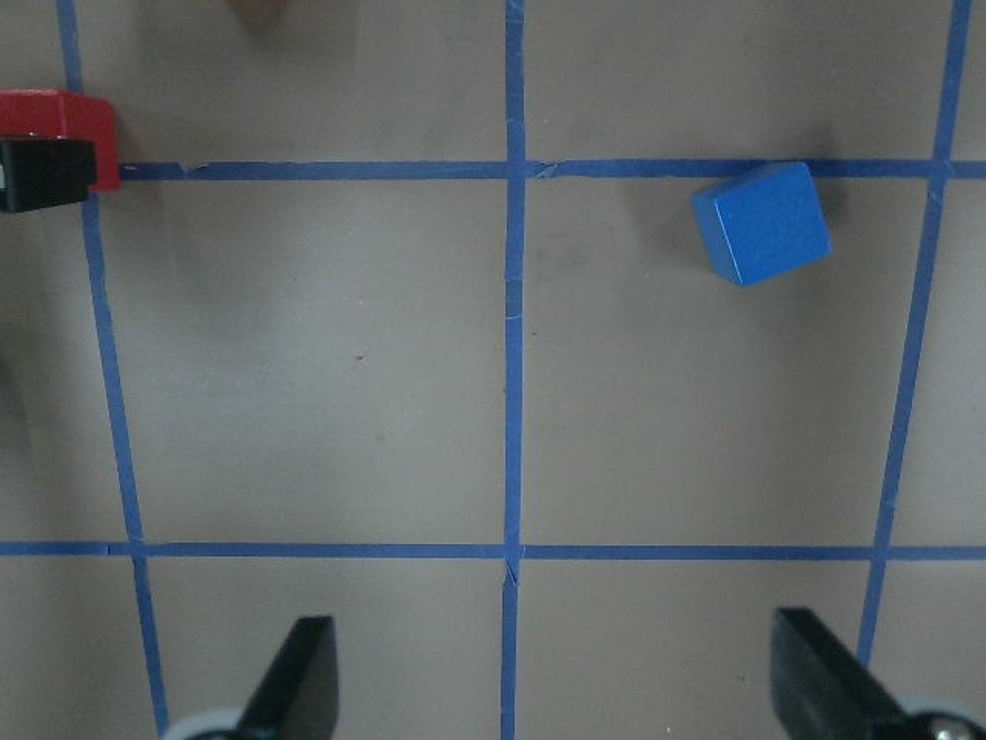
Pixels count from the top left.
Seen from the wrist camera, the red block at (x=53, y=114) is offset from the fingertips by 0.233 m left.
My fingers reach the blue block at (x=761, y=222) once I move 0.121 m right, 0.109 m up and 0.213 m forward.
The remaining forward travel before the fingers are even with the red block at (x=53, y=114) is 0.213 m.
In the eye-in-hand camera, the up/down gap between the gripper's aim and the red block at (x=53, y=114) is 0.162 m up.
